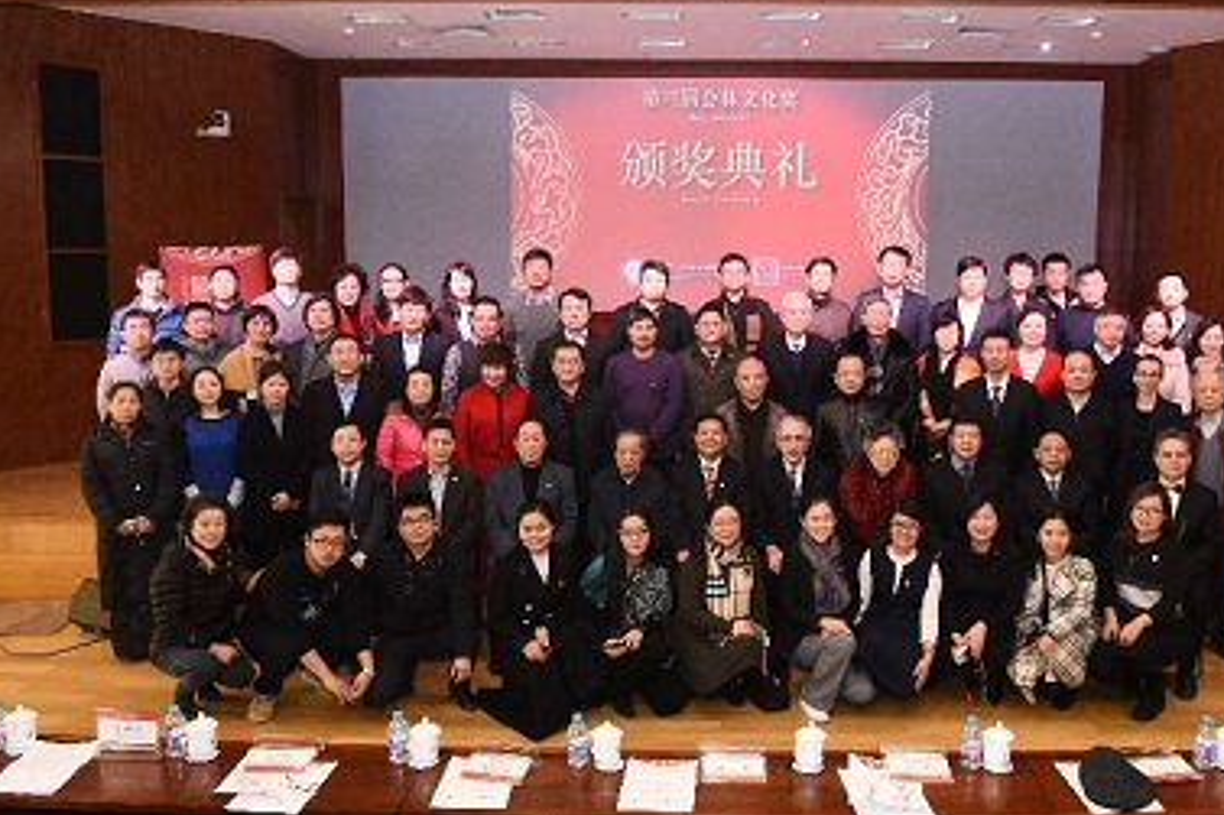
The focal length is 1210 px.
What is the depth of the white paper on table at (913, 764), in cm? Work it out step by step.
Edge pixels: (883, 765), (951, 767)
Real size ≈ 19.8 cm
Size in pixels = √((951 − 883)² + (767 − 765)²) = 68 px
Depth = focal length × real size ÷ size in pixels = 1210 × 19.8 ÷ 68 = 352.3 cm
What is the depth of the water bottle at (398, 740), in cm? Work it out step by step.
Edge pixels: (399, 709), (396, 765)
Real size ≈ 16.4 cm
Size in pixels = √((399 − 396)² + (765 − 709)²) = 56 px
Depth = focal length × real size ÷ size in pixels = 1210 × 16.4 ÷ 56 = 354.4 cm
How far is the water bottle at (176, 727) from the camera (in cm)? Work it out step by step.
Edge pixels: (175, 703), (173, 758)
Real size ≈ 16.1 cm
Size in pixels = √((175 − 173)² + (758 − 703)²) = 55 px
Depth = focal length × real size ÷ size in pixels = 1210 × 16.1 ÷ 55 = 354.2 cm
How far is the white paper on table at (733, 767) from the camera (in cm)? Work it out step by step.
Edge pixels: (699, 767), (766, 767)
Real size ≈ 19.5 cm
Size in pixels = 766 − 699 = 67 px
Depth = focal length × real size ÷ size in pixels = 1210 × 19.5 ÷ 67 = 352.2 cm
